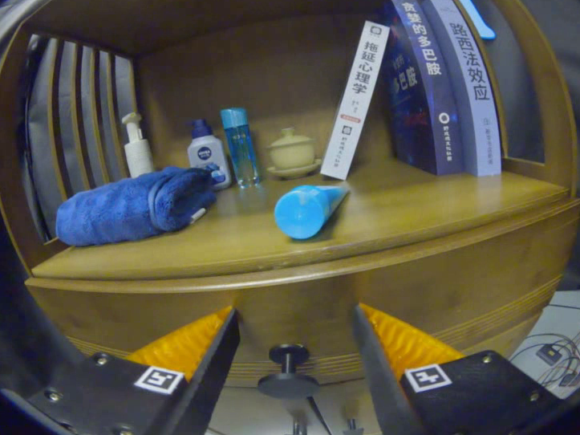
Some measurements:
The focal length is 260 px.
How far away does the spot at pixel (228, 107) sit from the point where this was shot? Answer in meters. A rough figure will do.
0.43m
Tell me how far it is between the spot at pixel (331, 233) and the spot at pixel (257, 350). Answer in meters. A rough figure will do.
0.10m
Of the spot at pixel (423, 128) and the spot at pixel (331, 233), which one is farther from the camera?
the spot at pixel (423, 128)
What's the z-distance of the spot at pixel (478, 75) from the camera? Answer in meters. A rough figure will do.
0.18m
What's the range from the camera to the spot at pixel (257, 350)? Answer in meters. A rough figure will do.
0.15m
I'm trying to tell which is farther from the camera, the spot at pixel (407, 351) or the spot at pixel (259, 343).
the spot at pixel (259, 343)
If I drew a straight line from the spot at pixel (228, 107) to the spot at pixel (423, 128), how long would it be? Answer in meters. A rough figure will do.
0.34m
